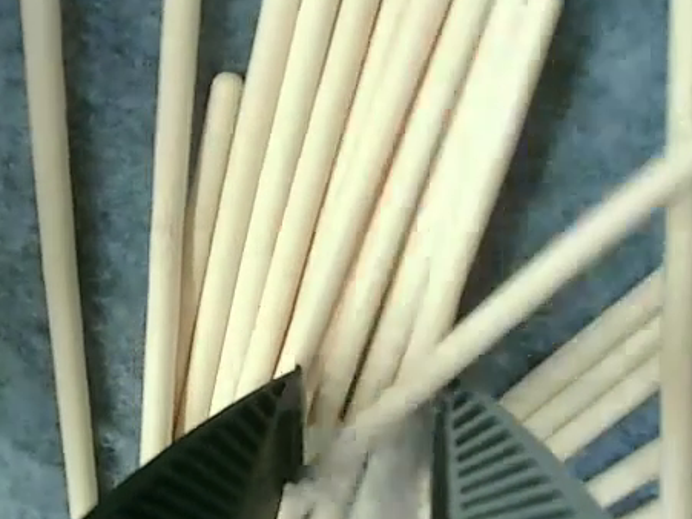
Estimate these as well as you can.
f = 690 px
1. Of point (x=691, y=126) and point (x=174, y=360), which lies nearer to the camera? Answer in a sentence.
Point (x=691, y=126) is closer.
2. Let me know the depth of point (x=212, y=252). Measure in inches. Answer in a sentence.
Point (x=212, y=252) sits about 4.7 inches away.
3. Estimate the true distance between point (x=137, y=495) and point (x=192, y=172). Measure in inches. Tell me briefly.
Looks like 2.1 inches.
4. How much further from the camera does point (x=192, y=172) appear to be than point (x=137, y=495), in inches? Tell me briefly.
Estimated 0.9 inches.
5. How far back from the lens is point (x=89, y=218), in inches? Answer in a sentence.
That's 4.9 inches.
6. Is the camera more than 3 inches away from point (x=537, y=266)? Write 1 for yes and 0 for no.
1
